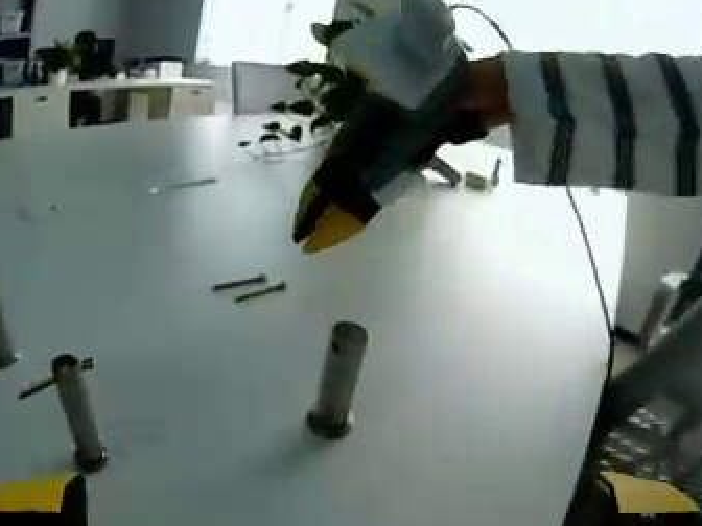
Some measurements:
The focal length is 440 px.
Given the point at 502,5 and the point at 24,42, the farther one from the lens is the point at 24,42.
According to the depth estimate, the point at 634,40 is 1792mm from the camera.
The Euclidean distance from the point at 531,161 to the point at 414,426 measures 202mm.
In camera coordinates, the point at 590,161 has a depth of 279mm.
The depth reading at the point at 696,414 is 231mm.
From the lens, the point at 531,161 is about 297mm away.
